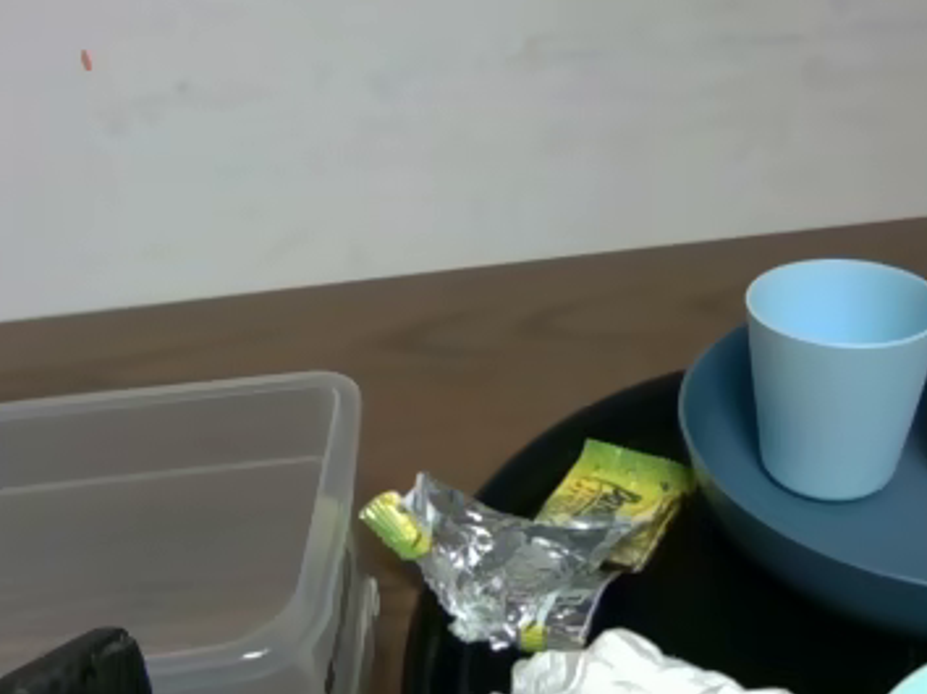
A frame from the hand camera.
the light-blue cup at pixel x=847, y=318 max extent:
3.9 inches
